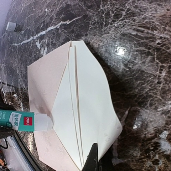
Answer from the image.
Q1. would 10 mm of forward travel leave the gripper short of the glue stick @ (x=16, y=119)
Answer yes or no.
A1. yes

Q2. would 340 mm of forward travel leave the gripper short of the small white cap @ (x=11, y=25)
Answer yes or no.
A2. no

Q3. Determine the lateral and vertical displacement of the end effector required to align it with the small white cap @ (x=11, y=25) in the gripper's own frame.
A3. left: 228 mm, up: 127 mm

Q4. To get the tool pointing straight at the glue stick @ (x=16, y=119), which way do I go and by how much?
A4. left: 90 mm, up: 7 mm

